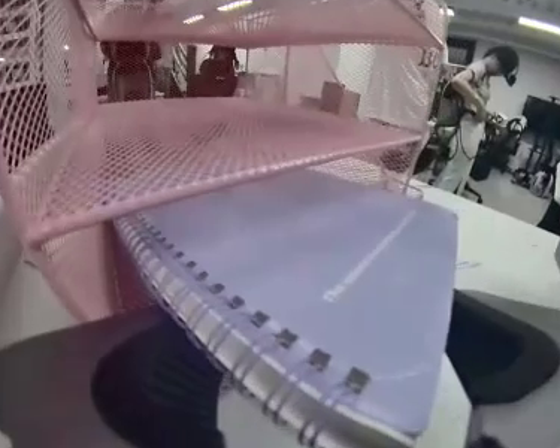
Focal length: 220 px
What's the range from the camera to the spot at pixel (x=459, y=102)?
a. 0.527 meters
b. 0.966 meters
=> b. 0.966 meters
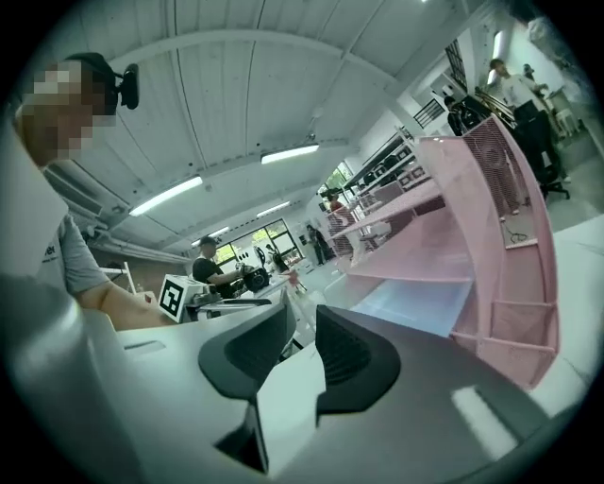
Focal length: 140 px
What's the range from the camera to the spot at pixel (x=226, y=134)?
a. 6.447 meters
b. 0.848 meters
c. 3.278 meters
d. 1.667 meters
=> d. 1.667 meters
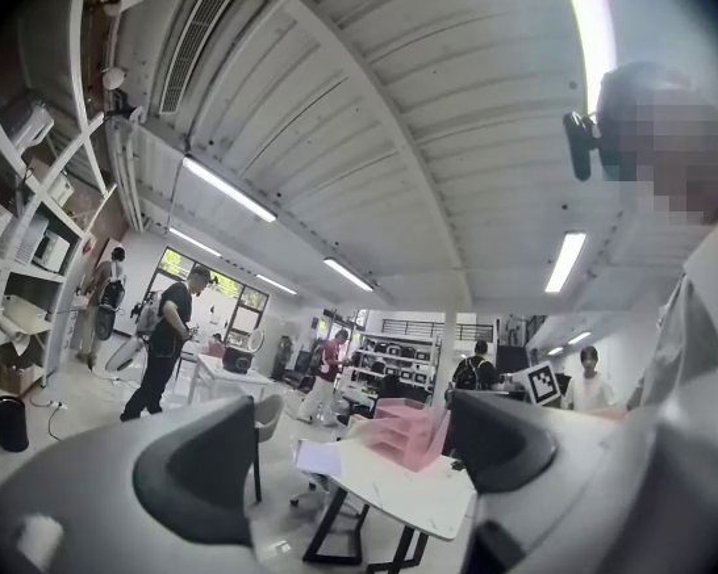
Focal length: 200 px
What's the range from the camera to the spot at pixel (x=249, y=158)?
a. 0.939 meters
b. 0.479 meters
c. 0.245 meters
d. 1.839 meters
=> d. 1.839 meters
